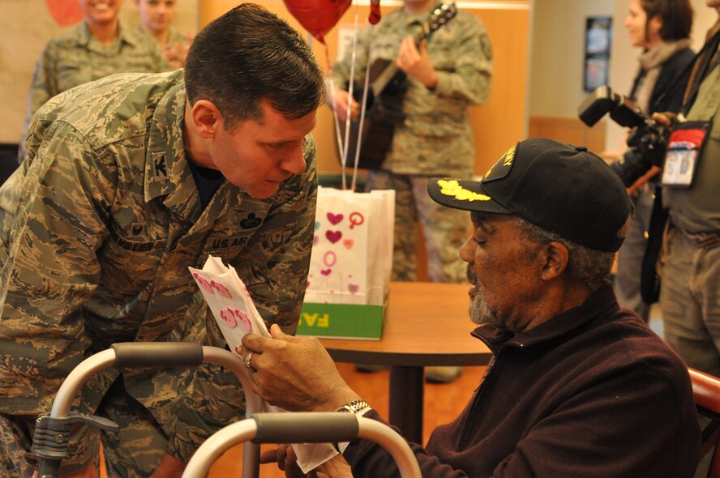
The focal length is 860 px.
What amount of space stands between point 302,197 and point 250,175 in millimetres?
273

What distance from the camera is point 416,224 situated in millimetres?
4516

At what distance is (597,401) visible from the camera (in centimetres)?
129

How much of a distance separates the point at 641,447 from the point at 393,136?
3187 millimetres

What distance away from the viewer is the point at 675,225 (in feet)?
9.47

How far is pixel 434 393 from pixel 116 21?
8.82ft

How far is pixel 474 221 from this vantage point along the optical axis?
154 centimetres

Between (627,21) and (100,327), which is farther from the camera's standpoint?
(627,21)

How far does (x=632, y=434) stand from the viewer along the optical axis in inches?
50.1

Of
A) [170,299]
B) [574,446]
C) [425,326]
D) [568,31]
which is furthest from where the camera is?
[568,31]

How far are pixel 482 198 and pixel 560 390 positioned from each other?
1.16 ft

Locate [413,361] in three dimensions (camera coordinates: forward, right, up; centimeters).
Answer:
(211, 13, -30)

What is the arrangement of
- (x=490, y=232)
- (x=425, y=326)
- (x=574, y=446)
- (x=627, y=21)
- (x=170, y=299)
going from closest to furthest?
(x=574, y=446)
(x=490, y=232)
(x=170, y=299)
(x=425, y=326)
(x=627, y=21)

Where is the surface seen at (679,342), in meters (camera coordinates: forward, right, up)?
(2.79, 1.04, -0.34)

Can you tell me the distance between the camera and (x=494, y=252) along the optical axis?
1.49 meters

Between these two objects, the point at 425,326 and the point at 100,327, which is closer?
the point at 100,327

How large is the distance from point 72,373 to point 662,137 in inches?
94.0

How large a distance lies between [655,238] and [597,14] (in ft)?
20.6

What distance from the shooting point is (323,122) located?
5352 mm

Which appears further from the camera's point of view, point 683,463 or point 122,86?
point 122,86

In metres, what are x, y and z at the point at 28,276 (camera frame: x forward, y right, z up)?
(1.49, -0.57, -0.07)

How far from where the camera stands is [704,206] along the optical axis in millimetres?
2686

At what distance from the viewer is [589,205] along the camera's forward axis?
1392 millimetres
